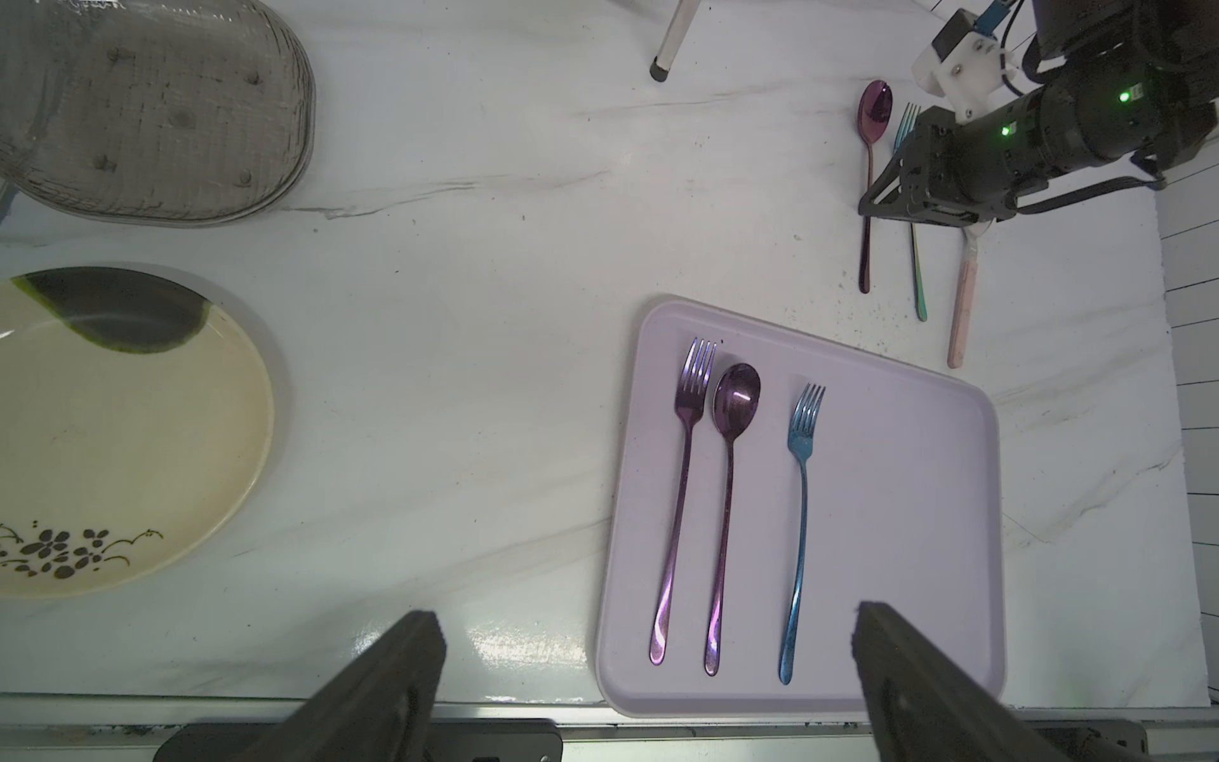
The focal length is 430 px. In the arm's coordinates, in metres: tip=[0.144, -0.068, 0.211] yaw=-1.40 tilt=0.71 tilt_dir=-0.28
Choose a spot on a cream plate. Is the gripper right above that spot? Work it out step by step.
Cream plate: pixel (137, 408)
Going straight down, the gripper lands at: (516, 510)
Offset right in the image ≈ -0.196 m
Offset up in the image ≈ 0.058 m
Image right, in the arm's axes = (cos(yaw), sin(yaw)) = (cos(-1.40), sin(-1.40)) = (0.170, -0.985)
Image up, in the arm's axes = (-sin(yaw), cos(yaw)) = (0.985, 0.170)
Move = offset right · image right + offset up · image up = -0.196 · (0.170, -0.985) + 0.058 · (0.985, 0.170) = (0.024, 0.203) m
Target = tip + move = (0.144, -0.068) + (0.024, 0.203) = (0.168, 0.135) m
Distance to move = √(0.024² + 0.203²) = 0.204 m
Lined up (within 0.02 m)? 0.204 ≥ 0.02, so no
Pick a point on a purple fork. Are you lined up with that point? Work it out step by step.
Purple fork: pixel (696, 371)
Going straight down, the gripper lands at: (516, 510)
Offset right in the image ≈ 0.133 m
Offset up in the image ≈ 0.092 m
Image right, in the arm's axes = (cos(yaw), sin(yaw)) = (cos(-1.40), sin(-1.40)) = (0.170, -0.985)
Image up, in the arm's axes = (-sin(yaw), cos(yaw)) = (0.985, 0.170)
Move = offset right · image right + offset up · image up = 0.133 · (0.170, -0.985) + 0.092 · (0.985, 0.170) = (0.113, -0.115) m
Target = tip + move = (0.144, -0.068) + (0.113, -0.115) = (0.257, -0.183) m
Distance to move = √(0.113² + (-0.115)²) = 0.161 m
Lined up (within 0.02 m)? 0.161 ≥ 0.02, so no
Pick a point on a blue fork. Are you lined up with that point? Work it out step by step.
Blue fork: pixel (806, 411)
Going straight down, the gripper lands at: (516, 510)
Offset right in the image ≈ 0.238 m
Offset up in the image ≈ 0.066 m
Image right, in the arm's axes = (cos(yaw), sin(yaw)) = (cos(-1.40), sin(-1.40)) = (0.170, -0.985)
Image up, in the arm's axes = (-sin(yaw), cos(yaw)) = (0.985, 0.170)
Move = offset right · image right + offset up · image up = 0.238 · (0.170, -0.985) + 0.066 · (0.985, 0.170) = (0.105, -0.223) m
Target = tip + move = (0.144, -0.068) + (0.105, -0.223) = (0.249, -0.291) m
Distance to move = √(0.105² + (-0.223)²) = 0.246 m
Lined up (within 0.02 m)? 0.246 ≥ 0.02, so no
